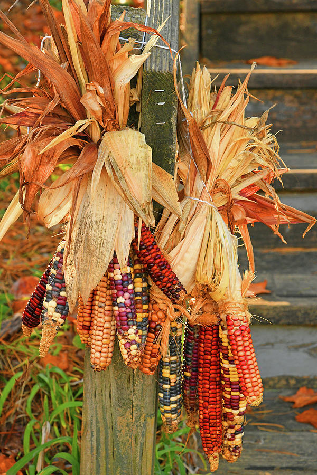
1. What's the depth to the multicolored corn cob located at (210, 393)?
Roughly 81.3 centimeters.
2. Quick one: the point at (106, 63) or the fallen leaf located at (271, 61), which is farther out from the camera?
The fallen leaf located at (271, 61).
3. Which is at less depth: the point at (151, 336) or the point at (311, 249)?
The point at (151, 336).
4. The point at (232, 125) is less than 100 centimeters from camera, true?
Yes.
5. Let me check the distance from the point at (151, 336) to the fallen leaf located at (271, 61).
Roughly 97.4 centimeters.
